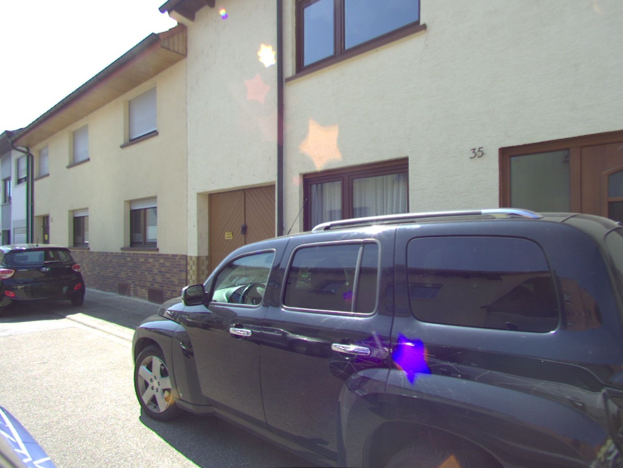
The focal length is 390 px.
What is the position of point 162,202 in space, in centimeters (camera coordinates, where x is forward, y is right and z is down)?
(930, -355, -73)

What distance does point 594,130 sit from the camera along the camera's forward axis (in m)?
3.69

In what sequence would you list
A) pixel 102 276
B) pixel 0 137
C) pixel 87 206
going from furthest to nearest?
pixel 0 137 → pixel 87 206 → pixel 102 276

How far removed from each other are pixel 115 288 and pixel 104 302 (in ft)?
4.50

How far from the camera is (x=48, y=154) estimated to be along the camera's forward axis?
15.4m

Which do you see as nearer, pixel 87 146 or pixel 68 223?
pixel 87 146

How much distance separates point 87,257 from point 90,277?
2.03 ft

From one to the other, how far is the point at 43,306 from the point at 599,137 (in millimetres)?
11313

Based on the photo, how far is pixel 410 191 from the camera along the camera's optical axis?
508cm

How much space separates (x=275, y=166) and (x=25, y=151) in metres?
16.3

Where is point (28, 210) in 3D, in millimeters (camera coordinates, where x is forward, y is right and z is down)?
(17056, -12236, -979)

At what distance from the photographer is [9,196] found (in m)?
20.1

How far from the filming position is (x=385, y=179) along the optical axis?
5.74m

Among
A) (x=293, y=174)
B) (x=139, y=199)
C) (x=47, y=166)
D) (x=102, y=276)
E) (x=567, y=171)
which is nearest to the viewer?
(x=567, y=171)

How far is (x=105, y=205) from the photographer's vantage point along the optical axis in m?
11.6

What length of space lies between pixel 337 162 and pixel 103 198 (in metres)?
8.86

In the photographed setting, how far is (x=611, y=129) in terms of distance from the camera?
3631 millimetres

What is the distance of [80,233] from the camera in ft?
44.5

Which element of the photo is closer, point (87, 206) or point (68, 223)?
point (87, 206)

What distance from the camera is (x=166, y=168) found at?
9172mm

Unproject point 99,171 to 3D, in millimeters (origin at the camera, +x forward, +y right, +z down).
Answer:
(11886, -6422, -1858)

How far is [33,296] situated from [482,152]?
9.04 meters
